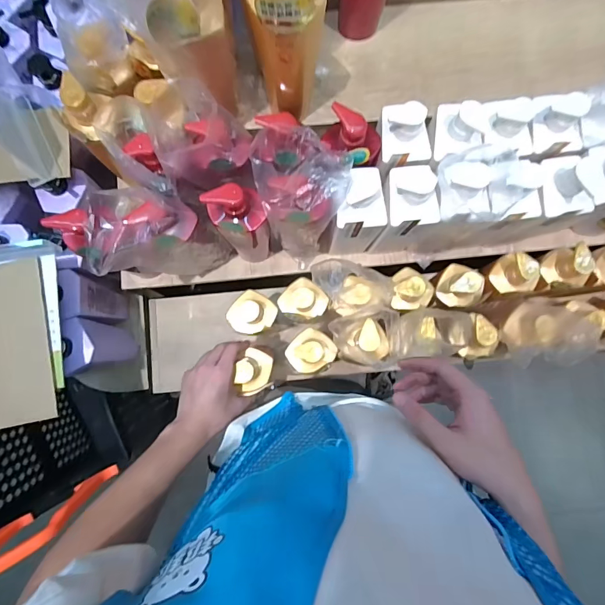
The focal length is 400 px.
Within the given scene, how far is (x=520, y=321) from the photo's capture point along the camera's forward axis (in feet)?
2.14

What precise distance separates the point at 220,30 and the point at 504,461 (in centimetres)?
53.7

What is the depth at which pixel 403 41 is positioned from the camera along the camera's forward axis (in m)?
0.65

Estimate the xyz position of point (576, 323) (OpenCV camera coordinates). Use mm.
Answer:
(418, 32, 608)

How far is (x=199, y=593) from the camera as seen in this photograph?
0.22m

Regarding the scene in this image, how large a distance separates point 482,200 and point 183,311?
61.0cm

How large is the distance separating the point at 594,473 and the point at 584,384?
1.215 feet

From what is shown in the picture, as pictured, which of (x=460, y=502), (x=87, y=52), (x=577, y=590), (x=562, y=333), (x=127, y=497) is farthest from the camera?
(x=577, y=590)

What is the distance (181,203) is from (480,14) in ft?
1.90

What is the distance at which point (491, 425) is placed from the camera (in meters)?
0.40

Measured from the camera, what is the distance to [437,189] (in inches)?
21.11

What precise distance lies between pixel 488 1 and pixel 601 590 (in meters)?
2.21

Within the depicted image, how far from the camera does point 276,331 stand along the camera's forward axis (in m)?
0.85

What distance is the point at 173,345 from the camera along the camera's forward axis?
33.54 inches

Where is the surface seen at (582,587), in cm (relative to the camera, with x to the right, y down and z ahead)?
(119.8, 122.0, 171.1)

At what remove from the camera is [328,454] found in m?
0.35

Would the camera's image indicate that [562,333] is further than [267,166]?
Yes

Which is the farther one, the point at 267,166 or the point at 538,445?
the point at 538,445

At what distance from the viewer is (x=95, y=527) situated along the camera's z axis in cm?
43.1

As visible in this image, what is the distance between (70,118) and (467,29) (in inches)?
24.91

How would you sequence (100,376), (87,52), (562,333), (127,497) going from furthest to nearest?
(100,376) > (562,333) > (87,52) > (127,497)

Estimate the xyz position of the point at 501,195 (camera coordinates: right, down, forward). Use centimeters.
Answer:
(26.4, -14.2, 52.9)

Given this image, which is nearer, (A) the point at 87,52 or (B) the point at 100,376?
(A) the point at 87,52
